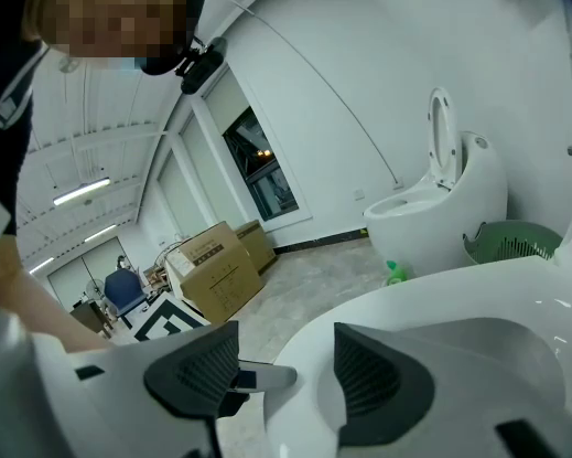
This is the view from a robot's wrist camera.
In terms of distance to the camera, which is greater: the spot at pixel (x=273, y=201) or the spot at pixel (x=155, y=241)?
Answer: the spot at pixel (x=155, y=241)
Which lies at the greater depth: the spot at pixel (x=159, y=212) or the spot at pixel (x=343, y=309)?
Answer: the spot at pixel (x=159, y=212)
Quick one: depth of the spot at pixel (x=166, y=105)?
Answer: 2.0 m
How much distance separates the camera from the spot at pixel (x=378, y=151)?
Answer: 1.2 m
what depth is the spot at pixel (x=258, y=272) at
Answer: 1.7 m
